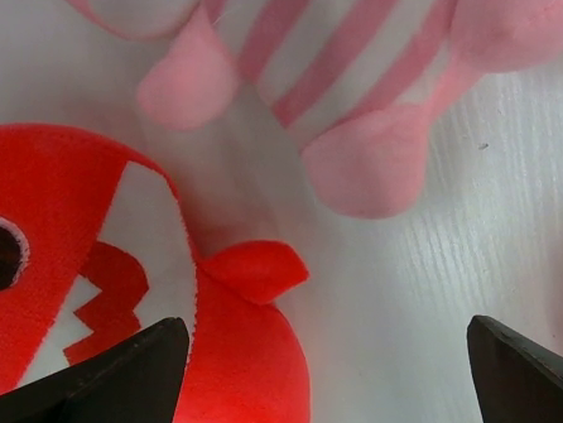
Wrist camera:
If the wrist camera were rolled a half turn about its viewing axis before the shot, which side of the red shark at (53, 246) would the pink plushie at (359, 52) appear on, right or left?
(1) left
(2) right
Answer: (1)
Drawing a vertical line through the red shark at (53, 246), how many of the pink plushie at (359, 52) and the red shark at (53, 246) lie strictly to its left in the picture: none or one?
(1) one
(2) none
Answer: (2)
